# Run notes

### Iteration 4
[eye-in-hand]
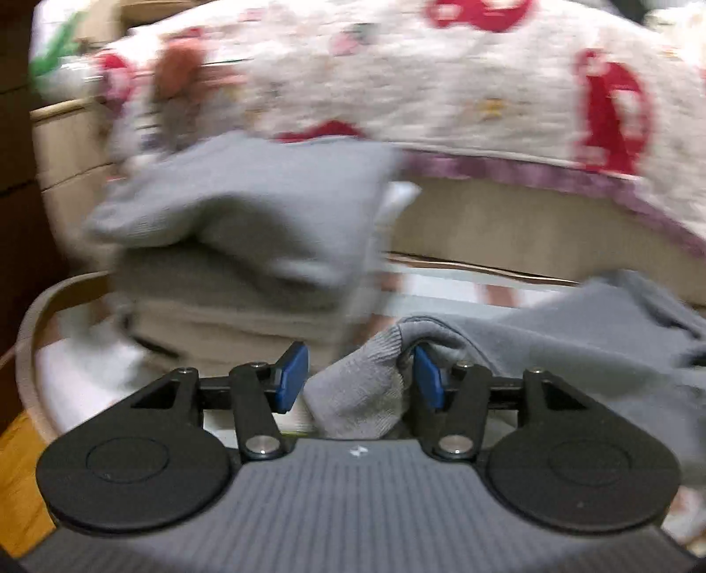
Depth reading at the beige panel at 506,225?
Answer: Roughly 0.582 m.

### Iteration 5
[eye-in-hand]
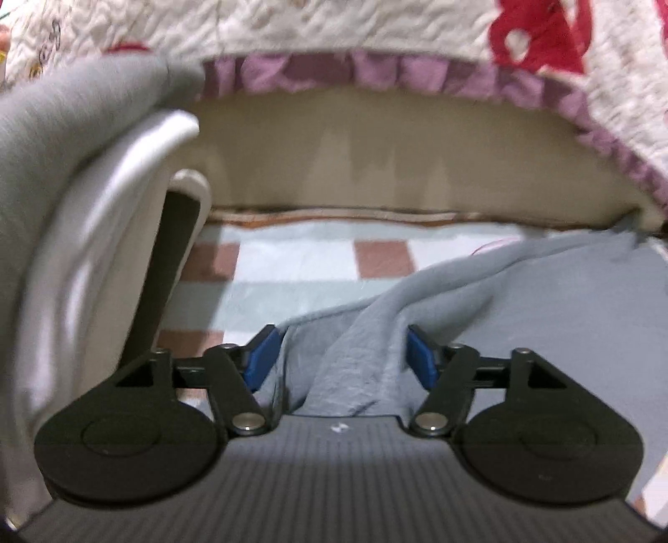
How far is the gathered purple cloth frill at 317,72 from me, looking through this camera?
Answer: Roughly 0.292 m.
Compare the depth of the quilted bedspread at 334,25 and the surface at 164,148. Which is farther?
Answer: The quilted bedspread at 334,25.
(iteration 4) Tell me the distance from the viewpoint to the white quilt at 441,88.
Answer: Roughly 0.488 m.
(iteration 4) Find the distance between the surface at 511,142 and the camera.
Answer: Roughly 0.498 m.
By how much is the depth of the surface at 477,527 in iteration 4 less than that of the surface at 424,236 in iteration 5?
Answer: 0.360 m.
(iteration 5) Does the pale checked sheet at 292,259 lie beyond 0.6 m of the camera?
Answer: No.
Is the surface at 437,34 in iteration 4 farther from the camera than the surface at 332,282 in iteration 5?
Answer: Yes.
